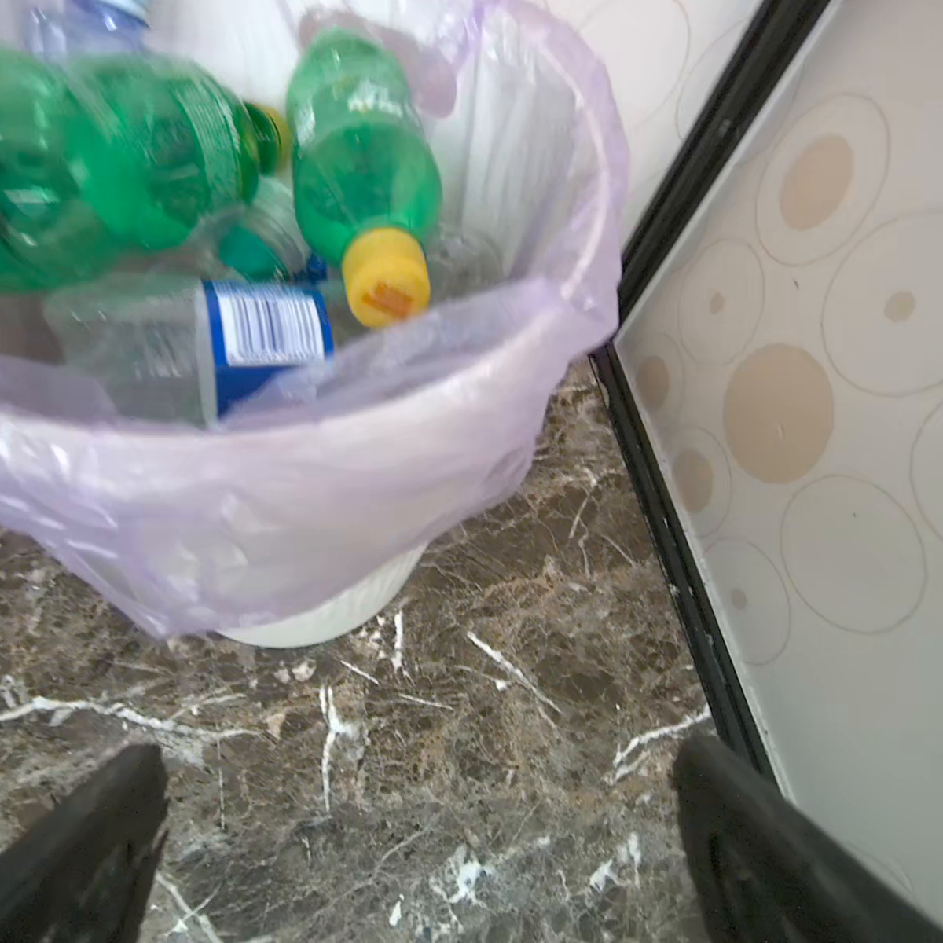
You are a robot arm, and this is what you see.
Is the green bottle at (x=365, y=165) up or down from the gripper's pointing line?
up
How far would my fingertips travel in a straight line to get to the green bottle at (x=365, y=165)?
19.3cm
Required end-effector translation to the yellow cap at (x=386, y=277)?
left 0.9cm, then up 6.0cm, then forward 13.3cm
